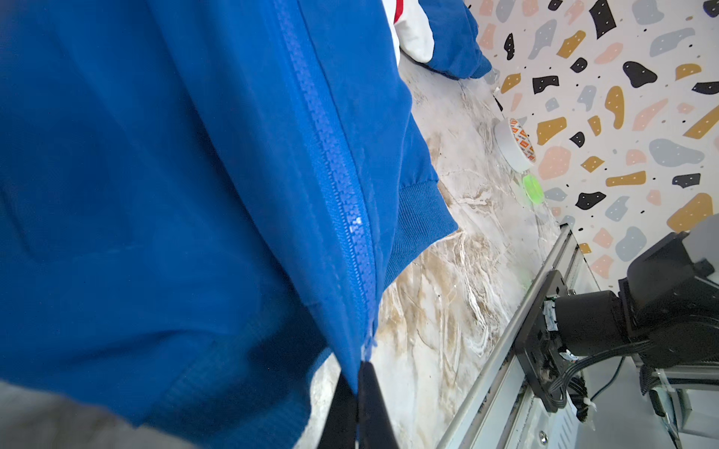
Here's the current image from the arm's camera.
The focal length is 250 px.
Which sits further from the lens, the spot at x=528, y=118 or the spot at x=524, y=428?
the spot at x=528, y=118

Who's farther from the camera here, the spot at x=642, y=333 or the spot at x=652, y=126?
the spot at x=652, y=126

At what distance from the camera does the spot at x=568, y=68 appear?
approx. 474 mm

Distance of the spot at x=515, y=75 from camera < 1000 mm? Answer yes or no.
yes

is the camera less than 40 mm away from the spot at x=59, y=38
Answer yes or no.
no

